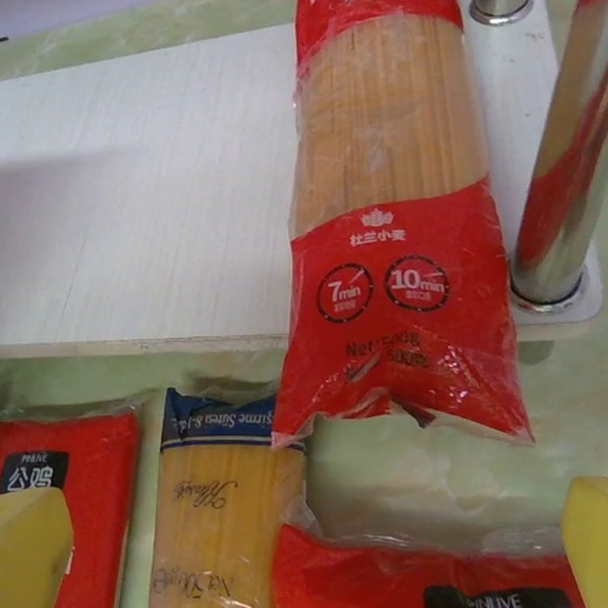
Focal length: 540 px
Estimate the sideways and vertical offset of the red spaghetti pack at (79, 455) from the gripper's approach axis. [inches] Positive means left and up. [4.4, -4.2]
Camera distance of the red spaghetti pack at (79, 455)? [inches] 10.2
